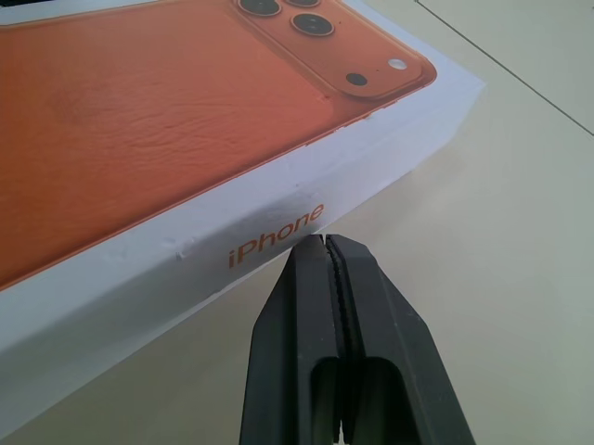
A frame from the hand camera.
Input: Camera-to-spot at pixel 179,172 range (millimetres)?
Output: 81 millimetres
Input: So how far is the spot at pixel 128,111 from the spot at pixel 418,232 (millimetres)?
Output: 109 millimetres
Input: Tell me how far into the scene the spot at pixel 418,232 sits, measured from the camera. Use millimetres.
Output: 144 millimetres
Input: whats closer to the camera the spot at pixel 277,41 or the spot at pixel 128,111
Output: the spot at pixel 128,111
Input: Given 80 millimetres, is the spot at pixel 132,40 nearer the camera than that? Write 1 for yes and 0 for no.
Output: 0
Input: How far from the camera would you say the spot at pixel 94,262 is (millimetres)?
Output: 66 millimetres
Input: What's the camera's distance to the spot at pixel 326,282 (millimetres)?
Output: 75 millimetres
